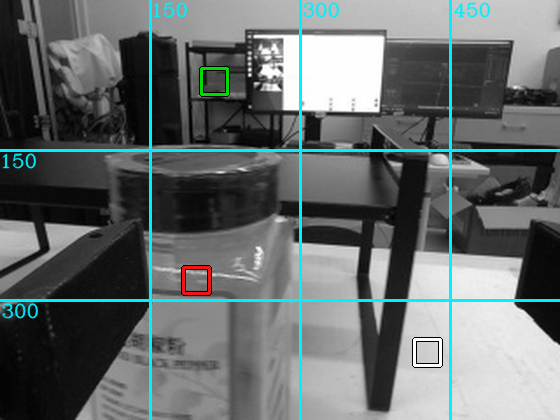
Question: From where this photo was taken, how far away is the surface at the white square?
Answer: 32 centimeters

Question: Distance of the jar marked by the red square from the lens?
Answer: 12 centimeters

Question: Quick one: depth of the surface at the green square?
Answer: 338 centimeters

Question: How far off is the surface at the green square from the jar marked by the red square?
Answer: 350 centimeters

